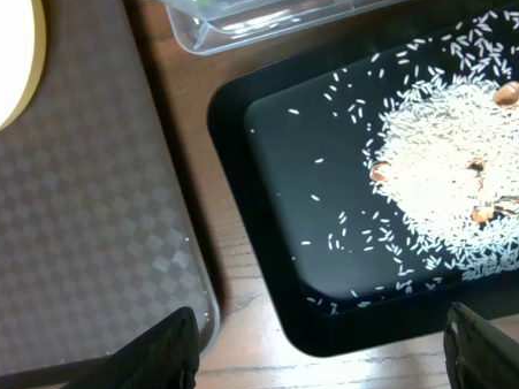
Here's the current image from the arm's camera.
The forward distance from the fingertips along the tool axis to the rice-strewn black tray at (326,282) is 6 in.
